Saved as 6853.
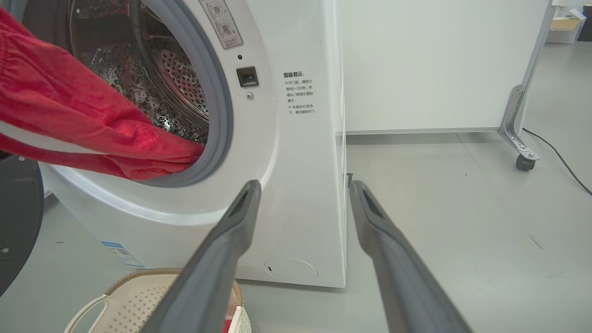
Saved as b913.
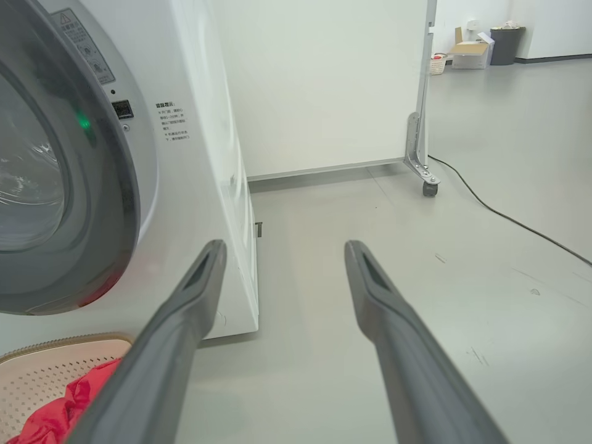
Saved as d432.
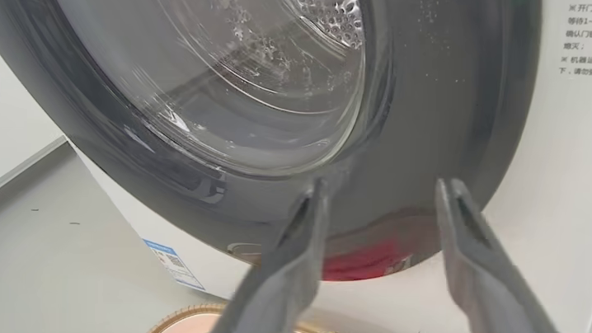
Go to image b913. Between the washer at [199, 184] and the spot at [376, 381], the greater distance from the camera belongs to the spot at [376, 381].
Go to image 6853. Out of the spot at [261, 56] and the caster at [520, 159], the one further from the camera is the caster at [520, 159].
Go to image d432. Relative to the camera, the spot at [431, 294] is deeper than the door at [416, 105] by 16 cm.
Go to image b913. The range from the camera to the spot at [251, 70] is 83 cm.
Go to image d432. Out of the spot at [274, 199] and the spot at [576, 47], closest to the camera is the spot at [576, 47].
